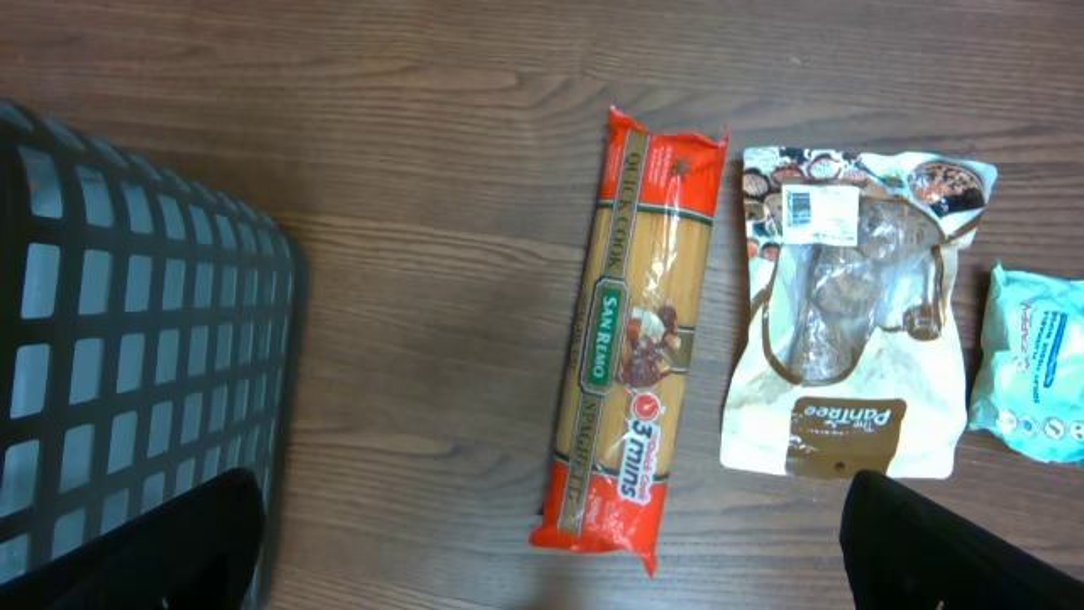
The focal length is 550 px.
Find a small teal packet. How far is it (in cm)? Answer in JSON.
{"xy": [1028, 382], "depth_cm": 35.5}
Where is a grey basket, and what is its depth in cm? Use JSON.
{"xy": [153, 270], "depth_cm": 24.6}
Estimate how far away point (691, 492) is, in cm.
40.5
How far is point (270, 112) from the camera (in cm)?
43.3
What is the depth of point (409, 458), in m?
0.427
